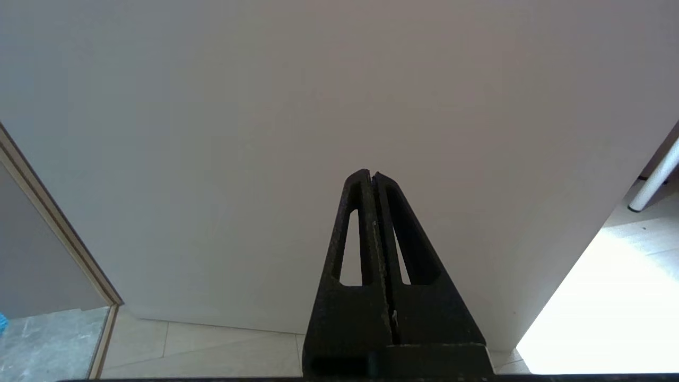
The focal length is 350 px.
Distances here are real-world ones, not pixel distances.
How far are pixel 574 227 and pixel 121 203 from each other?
76.6cm

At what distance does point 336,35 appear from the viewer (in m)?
0.40

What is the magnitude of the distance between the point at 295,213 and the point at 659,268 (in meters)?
1.14

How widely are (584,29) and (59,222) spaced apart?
2.917 ft

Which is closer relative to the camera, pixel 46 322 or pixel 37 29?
pixel 37 29

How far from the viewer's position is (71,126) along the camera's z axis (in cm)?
51.2

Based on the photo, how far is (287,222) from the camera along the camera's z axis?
600 mm

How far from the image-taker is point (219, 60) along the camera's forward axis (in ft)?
1.41

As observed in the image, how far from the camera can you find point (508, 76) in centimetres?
41.4

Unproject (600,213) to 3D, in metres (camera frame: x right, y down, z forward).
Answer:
(0.405, 0.031, 0.533)

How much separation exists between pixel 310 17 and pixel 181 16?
151 mm

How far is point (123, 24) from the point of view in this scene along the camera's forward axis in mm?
413

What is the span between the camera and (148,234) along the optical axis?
2.145 feet

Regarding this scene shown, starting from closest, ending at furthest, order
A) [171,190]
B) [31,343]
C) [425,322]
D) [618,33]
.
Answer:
1. [425,322]
2. [618,33]
3. [171,190]
4. [31,343]

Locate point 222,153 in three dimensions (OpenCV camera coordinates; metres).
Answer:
(-0.176, -0.061, 0.521)

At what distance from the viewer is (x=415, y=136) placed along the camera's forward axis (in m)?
0.48

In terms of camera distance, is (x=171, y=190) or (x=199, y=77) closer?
(x=199, y=77)

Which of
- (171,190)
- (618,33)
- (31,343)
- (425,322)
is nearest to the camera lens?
(425,322)

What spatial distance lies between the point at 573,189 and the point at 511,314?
0.34 metres

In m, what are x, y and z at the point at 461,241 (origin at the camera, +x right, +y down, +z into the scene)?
(0.211, 0.082, 0.596)

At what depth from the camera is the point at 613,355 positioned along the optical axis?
837 millimetres

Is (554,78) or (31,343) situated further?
(31,343)

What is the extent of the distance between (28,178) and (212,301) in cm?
41.1
